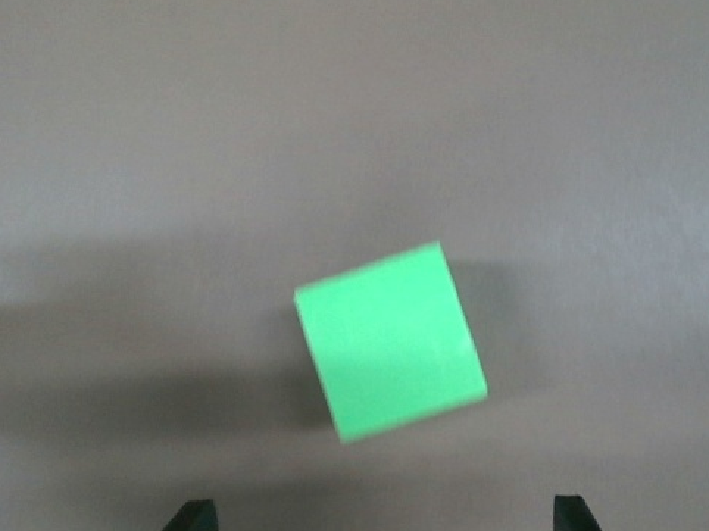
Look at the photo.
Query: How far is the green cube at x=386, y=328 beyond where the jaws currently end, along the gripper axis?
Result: Approximately 2 in.
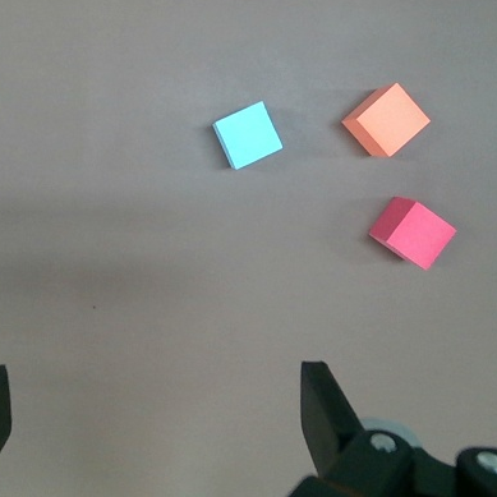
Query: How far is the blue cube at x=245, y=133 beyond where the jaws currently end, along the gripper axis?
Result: Approximately 16 in.
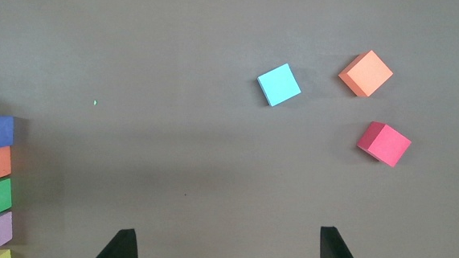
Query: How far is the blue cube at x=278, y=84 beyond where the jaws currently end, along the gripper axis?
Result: Approximately 16 in.
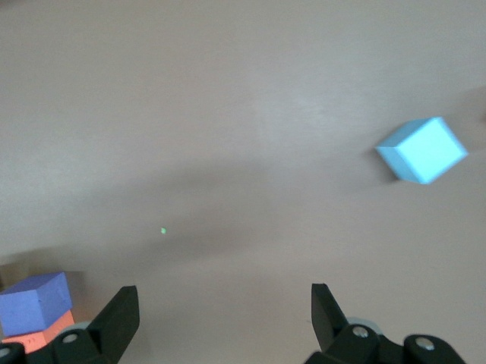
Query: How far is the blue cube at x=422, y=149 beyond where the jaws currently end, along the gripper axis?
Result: Approximately 8 in.
